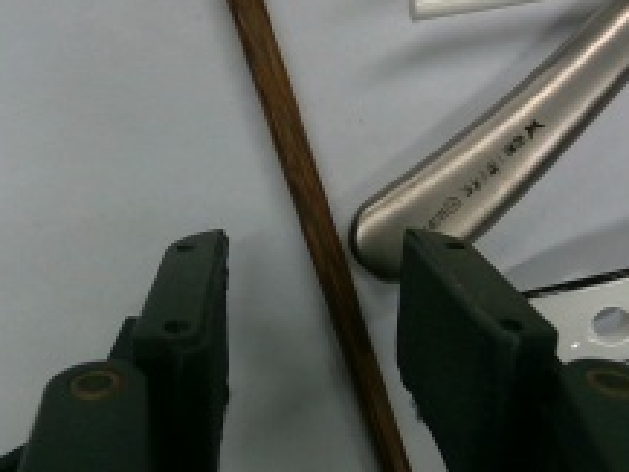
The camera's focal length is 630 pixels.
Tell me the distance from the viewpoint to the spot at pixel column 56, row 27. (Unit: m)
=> Roughly 0.110 metres.
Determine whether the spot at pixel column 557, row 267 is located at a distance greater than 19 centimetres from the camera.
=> Nope.
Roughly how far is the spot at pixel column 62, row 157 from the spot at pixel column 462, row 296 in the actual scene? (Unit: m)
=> Roughly 0.075 metres.
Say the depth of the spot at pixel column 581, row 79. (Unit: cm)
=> Roughly 11.8 centimetres.
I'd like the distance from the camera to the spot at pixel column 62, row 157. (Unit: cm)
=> Roughly 11.1 centimetres.
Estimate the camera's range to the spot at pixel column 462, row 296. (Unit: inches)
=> Roughly 3.1 inches.
